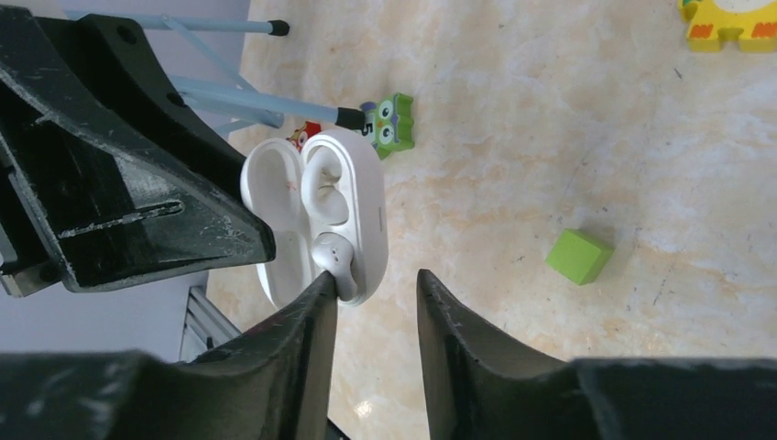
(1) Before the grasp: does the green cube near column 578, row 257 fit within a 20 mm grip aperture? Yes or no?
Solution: no
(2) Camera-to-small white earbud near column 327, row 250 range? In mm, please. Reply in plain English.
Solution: The small white earbud near column 327, row 250 sits about 137 mm away.
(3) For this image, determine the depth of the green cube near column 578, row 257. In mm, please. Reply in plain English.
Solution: Approximately 232 mm.
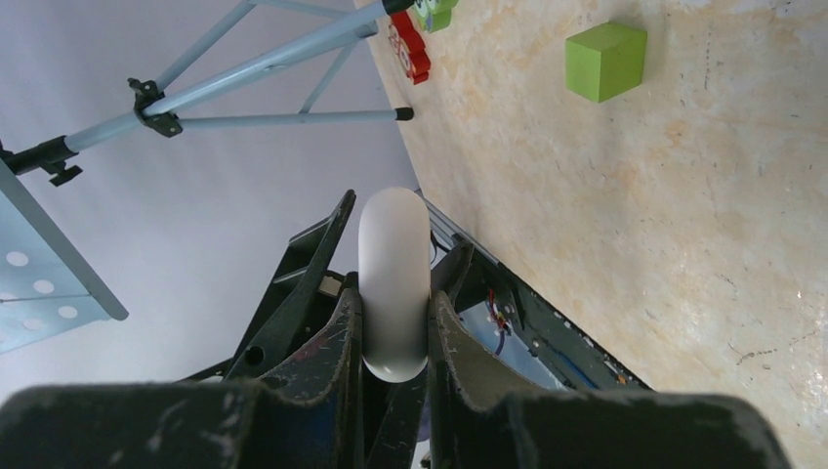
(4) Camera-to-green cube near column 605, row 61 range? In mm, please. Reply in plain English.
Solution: The green cube near column 605, row 61 sits about 185 mm away.
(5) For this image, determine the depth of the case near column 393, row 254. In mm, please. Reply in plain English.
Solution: Approximately 134 mm.
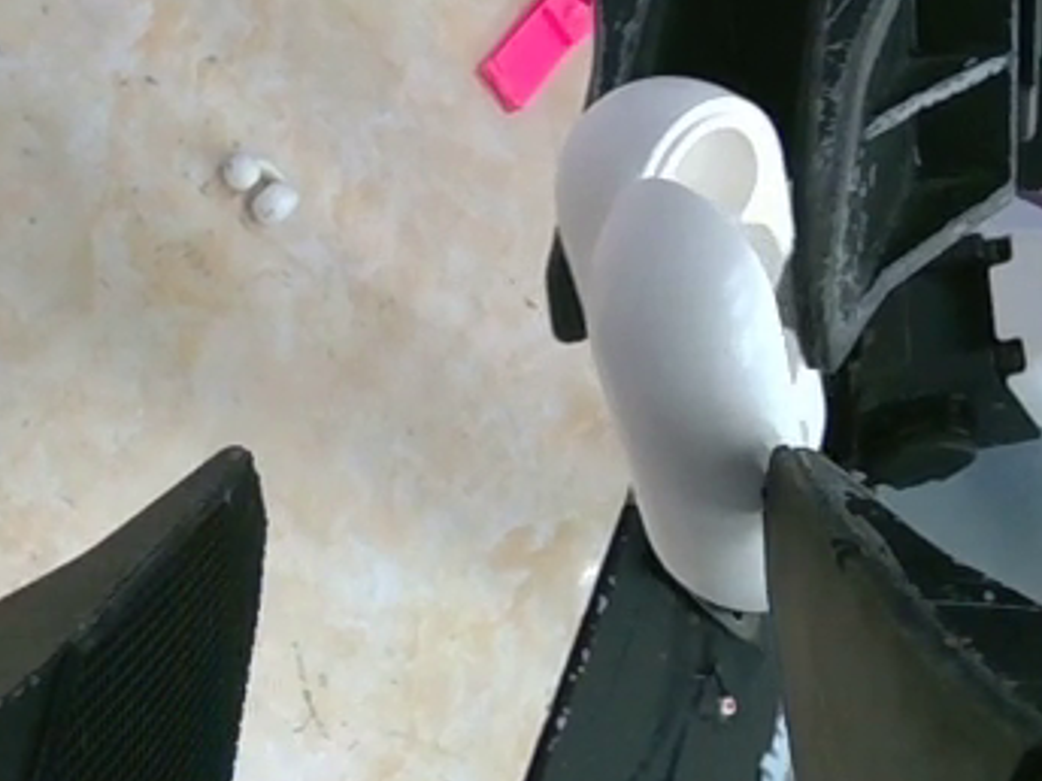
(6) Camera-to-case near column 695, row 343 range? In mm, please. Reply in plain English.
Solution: The case near column 695, row 343 sits about 139 mm away.
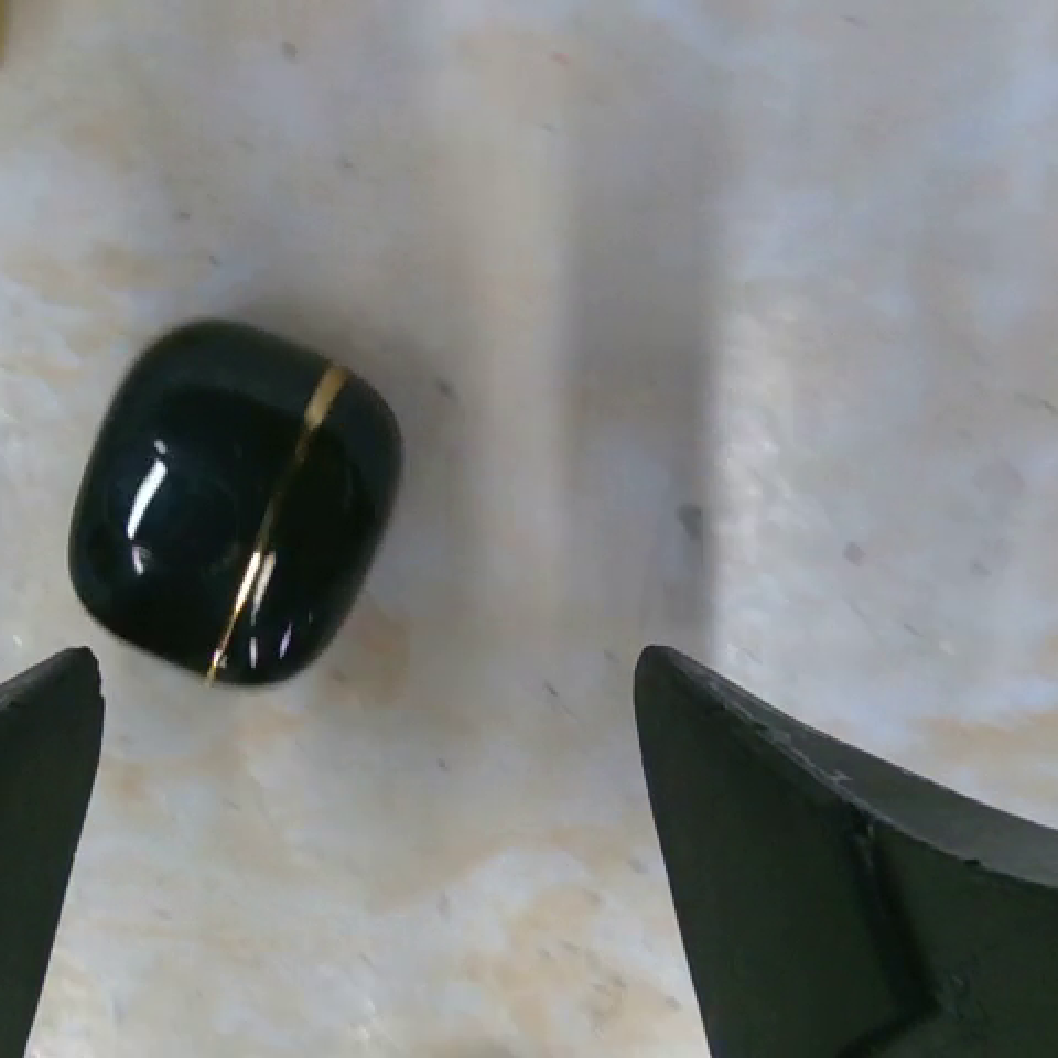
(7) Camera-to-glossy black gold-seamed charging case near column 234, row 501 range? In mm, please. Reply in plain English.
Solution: The glossy black gold-seamed charging case near column 234, row 501 sits about 130 mm away.
